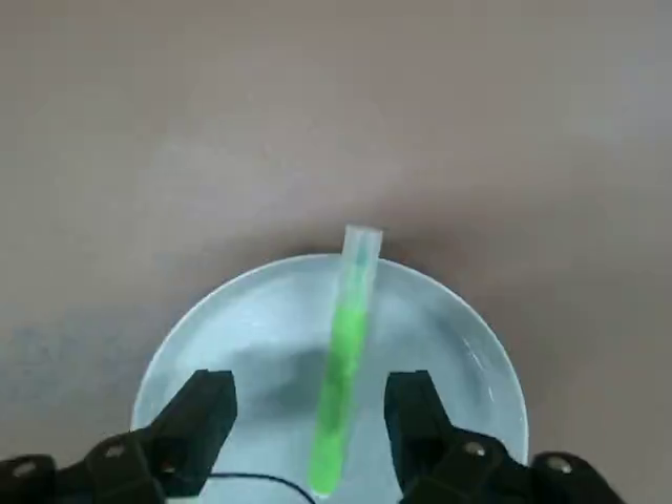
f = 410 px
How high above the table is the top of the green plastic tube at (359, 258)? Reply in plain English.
It reaches 1 inch.
